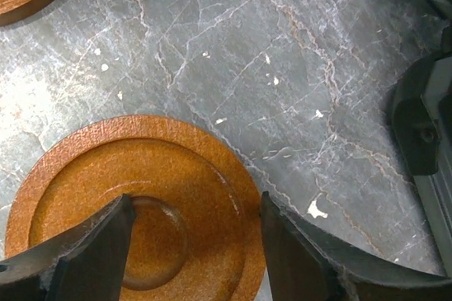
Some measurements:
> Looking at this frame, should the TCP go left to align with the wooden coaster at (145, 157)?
yes
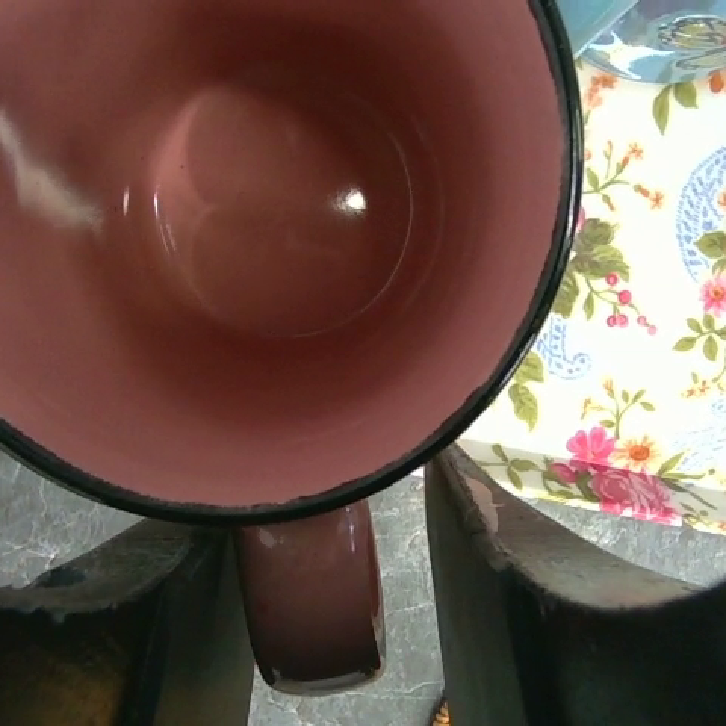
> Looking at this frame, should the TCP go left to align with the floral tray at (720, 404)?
no
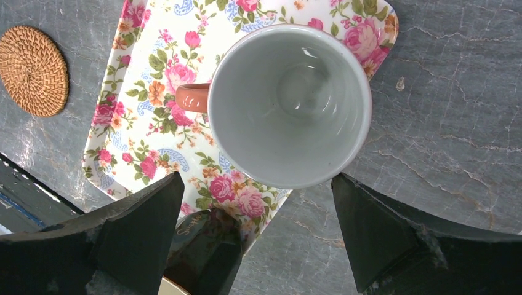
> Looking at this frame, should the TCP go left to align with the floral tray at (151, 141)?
yes
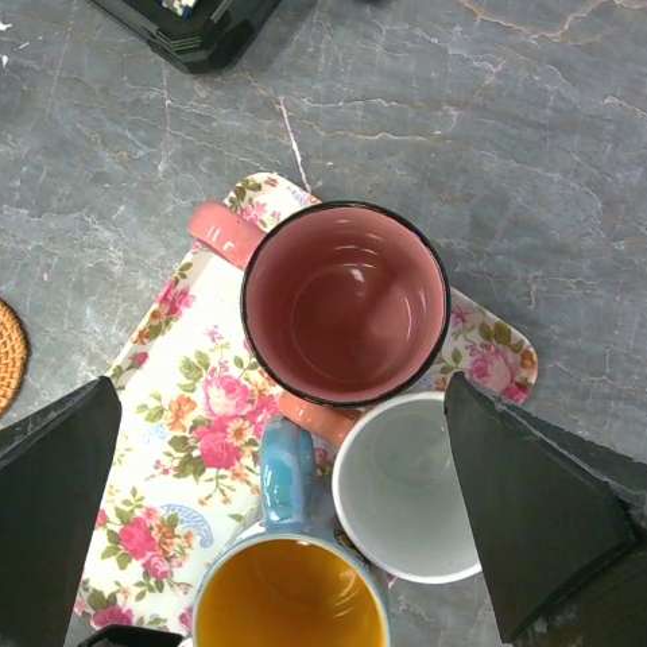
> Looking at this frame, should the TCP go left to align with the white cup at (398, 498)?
no
